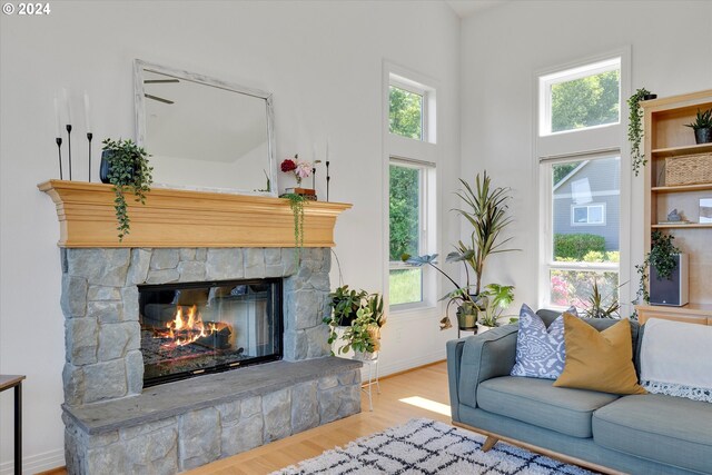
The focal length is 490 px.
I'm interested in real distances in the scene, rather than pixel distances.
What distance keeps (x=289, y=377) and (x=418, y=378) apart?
1691mm

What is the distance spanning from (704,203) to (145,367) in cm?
418

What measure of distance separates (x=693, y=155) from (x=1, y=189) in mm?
4570

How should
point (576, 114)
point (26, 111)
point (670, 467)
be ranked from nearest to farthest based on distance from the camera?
point (670, 467), point (26, 111), point (576, 114)

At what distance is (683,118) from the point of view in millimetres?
3910

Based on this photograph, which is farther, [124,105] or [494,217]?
[494,217]

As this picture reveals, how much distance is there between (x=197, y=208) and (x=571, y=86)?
12.3ft

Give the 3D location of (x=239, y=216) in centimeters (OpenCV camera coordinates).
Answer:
(-78, -14, 331)

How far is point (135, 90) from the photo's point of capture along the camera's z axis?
9.70 feet

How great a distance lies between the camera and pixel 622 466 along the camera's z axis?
229 cm

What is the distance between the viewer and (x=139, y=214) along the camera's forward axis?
2.86 metres

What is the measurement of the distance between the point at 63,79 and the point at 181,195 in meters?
0.88

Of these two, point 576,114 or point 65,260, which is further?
point 576,114

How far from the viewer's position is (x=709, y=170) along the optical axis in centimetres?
360

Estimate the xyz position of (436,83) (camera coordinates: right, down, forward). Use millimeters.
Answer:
(841, -1601, 5109)

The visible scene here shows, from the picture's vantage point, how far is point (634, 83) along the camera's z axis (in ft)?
13.8

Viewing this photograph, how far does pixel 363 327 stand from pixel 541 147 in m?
2.64

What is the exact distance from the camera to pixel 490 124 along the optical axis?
5.22 m

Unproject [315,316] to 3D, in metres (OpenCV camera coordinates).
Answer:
(-0.31, 0.61, 3.78)

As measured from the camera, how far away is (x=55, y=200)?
8.62 feet

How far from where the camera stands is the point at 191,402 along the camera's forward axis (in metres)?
2.75

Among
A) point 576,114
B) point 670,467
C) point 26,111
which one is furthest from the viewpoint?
point 576,114

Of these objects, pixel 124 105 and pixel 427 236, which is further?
pixel 427 236
